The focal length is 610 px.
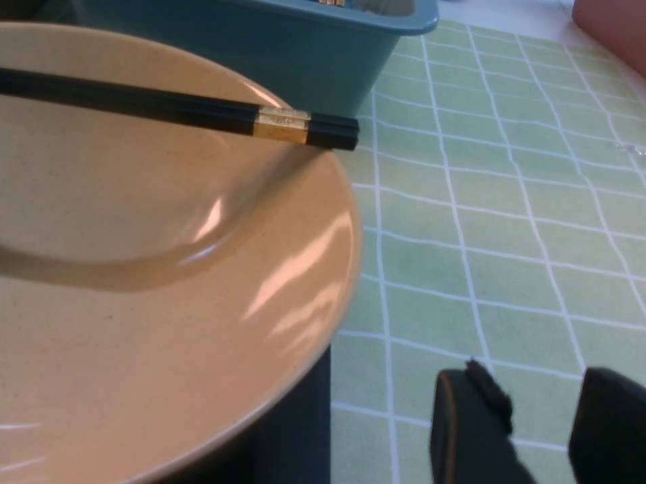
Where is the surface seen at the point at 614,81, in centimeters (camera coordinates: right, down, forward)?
(24.4, -13.5, 52.6)

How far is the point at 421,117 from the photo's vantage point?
0.429 meters

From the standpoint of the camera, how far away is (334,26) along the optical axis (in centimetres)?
32.9

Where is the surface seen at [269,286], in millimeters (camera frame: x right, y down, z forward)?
(-21, 17, 235)

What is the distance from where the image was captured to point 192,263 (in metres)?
0.265

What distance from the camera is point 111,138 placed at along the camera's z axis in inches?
10.36

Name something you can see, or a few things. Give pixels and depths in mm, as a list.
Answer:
- green table (501,236): 348 mm

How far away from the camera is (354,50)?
1.125 ft

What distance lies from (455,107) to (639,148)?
5.25 inches

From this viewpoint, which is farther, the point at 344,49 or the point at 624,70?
the point at 624,70

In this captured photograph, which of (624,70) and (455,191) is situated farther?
(624,70)

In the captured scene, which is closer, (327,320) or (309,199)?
(327,320)

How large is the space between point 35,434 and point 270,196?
0.407ft

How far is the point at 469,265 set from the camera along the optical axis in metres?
0.326

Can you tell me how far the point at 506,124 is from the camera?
1.452 feet

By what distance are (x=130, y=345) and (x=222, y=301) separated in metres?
0.041

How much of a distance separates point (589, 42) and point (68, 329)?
1.753ft

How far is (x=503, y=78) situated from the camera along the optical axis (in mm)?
496
